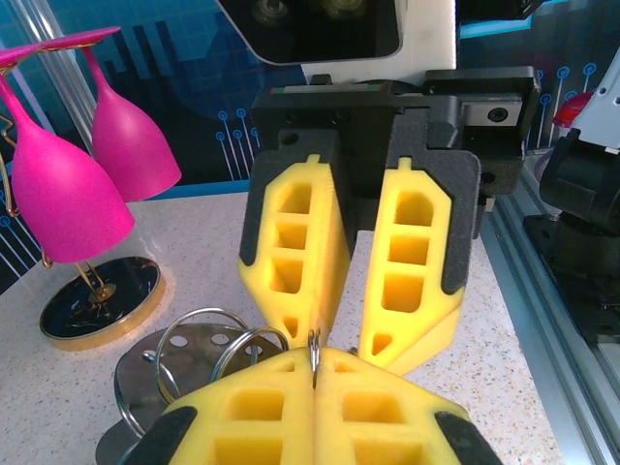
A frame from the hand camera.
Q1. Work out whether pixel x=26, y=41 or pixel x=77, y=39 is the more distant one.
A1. Pixel x=26, y=41.

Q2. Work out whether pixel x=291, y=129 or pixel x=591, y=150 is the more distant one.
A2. Pixel x=591, y=150.

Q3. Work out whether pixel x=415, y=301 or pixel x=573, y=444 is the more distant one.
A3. Pixel x=573, y=444.

